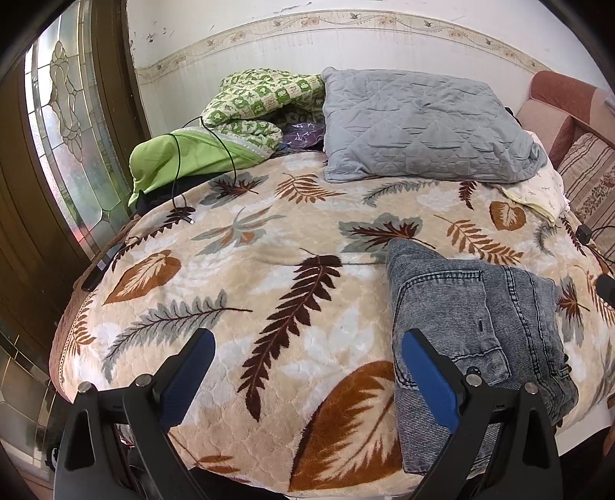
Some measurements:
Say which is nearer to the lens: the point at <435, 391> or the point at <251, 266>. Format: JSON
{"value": "point at <435, 391>"}
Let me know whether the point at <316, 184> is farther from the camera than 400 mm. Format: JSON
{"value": true}
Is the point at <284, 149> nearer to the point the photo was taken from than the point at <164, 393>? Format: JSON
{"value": false}
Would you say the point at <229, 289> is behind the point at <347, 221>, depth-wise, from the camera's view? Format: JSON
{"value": false}
